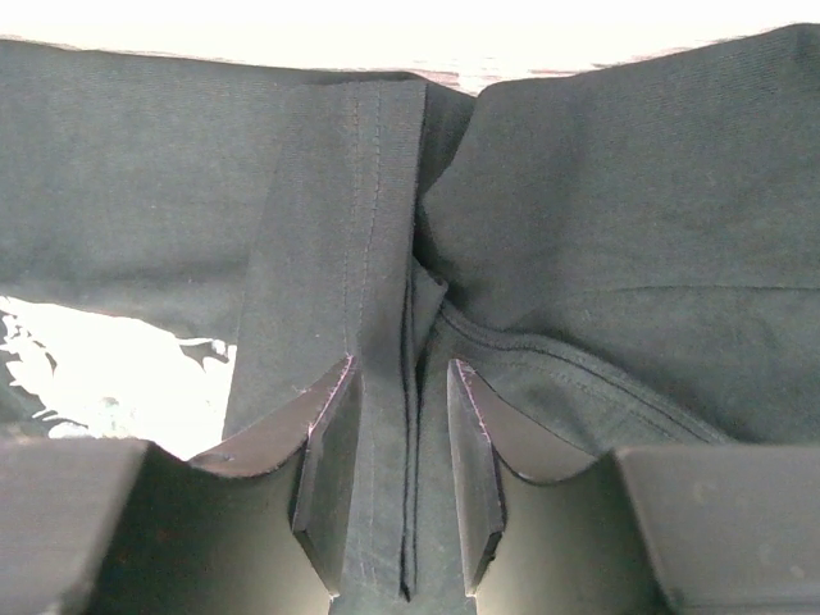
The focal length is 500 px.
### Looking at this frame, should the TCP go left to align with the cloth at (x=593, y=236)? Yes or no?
No

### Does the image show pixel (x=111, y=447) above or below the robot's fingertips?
Below

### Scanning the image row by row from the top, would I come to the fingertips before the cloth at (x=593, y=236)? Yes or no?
No

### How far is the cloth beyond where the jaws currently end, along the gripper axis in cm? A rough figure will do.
3

